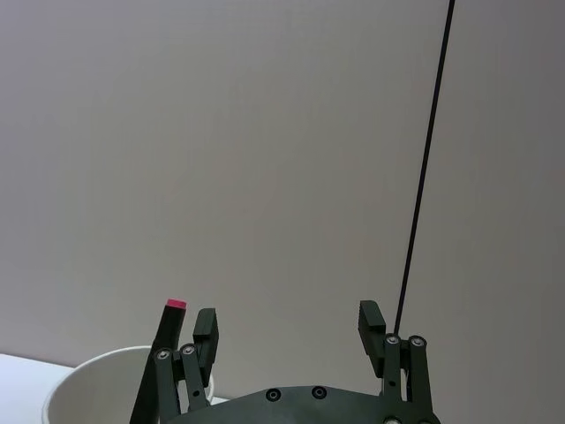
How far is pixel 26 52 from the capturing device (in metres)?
0.33

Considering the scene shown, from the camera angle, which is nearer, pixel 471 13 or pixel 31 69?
pixel 471 13

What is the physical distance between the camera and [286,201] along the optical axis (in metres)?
0.32

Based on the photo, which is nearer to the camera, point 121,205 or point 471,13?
point 471,13

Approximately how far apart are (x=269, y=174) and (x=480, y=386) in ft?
0.93

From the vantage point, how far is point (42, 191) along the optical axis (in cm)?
35.5

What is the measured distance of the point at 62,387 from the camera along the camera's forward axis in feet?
0.67

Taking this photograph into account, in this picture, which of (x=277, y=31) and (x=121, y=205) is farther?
(x=121, y=205)

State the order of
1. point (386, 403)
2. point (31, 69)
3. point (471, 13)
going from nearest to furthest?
point (386, 403)
point (471, 13)
point (31, 69)

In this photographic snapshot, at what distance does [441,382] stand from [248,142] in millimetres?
293

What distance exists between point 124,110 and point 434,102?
0.905ft

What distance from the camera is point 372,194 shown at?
0.30 m

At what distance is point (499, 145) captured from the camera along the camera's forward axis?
278mm

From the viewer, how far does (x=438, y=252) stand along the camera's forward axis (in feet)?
1.00

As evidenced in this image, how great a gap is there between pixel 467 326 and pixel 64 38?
0.46m

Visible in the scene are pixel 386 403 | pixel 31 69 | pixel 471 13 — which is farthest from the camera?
pixel 31 69

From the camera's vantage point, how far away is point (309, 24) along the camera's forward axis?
0.925ft

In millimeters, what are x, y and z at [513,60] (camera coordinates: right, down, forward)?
(177, -116, 262)

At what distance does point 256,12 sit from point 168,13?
3.12 inches

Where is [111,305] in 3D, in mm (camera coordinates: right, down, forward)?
(-181, 100, 371)

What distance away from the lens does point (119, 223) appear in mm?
350

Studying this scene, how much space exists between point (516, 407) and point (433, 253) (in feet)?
0.57

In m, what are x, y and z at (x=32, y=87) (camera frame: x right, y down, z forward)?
(-0.240, -0.121, 0.334)
